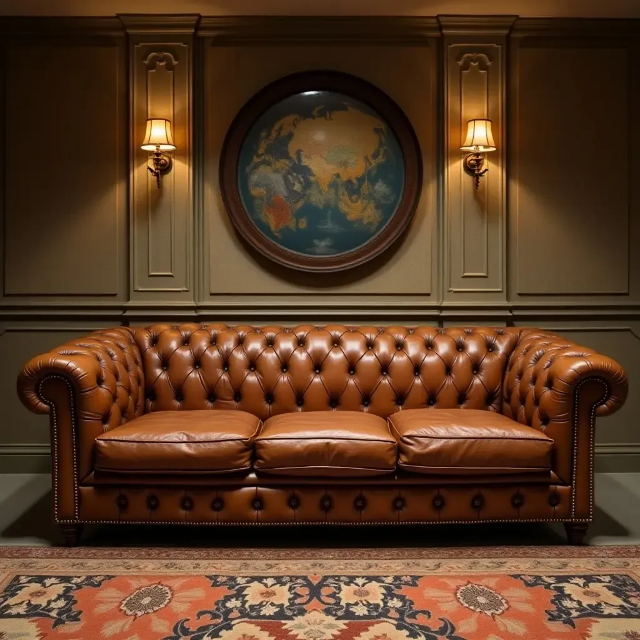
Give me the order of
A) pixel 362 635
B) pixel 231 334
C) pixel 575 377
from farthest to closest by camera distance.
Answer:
pixel 231 334 > pixel 575 377 > pixel 362 635

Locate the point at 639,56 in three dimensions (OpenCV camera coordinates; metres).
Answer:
(1.73, -1.43, 3.43)

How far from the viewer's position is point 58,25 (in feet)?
11.1

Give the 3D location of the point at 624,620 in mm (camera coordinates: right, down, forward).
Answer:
(880, 869, 1835)

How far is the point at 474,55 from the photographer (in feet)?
11.0

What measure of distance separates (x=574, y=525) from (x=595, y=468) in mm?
1194

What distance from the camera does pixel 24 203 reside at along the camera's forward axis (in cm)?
343

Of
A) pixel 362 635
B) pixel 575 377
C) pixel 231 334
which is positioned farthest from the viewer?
pixel 231 334

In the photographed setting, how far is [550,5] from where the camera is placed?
3244 millimetres

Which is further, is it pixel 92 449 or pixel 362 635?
pixel 92 449

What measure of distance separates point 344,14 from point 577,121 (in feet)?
4.51

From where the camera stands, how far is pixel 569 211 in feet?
11.3

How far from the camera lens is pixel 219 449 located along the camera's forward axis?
2.34m

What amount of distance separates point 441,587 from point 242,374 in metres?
1.34

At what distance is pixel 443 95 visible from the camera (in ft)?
11.0

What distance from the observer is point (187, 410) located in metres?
2.88

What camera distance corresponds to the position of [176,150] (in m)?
3.36

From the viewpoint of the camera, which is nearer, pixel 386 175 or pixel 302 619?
pixel 302 619

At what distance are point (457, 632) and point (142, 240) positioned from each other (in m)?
2.45

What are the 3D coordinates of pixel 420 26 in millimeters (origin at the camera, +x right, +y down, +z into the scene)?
(531, -1553, 3357)

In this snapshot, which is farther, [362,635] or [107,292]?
[107,292]

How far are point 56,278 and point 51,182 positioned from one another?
0.52 m

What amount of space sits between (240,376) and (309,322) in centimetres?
61
